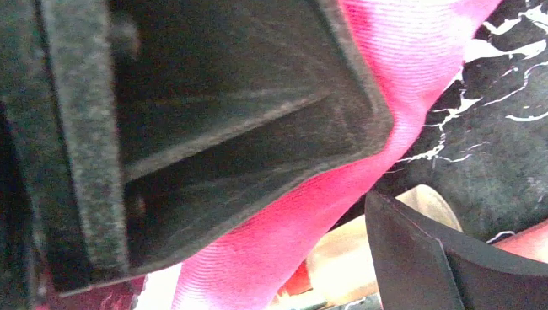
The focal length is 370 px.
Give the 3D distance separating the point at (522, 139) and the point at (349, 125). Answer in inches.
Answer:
approx 4.3 inches
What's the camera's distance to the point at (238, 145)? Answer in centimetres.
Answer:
I'd estimate 7.7 centimetres.
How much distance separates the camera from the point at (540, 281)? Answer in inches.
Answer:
Depth: 2.0 inches.
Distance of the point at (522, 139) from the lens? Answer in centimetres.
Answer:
It's about 15.5 centimetres away.
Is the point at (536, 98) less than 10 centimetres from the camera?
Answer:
No
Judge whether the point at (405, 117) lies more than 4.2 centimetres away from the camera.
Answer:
Yes
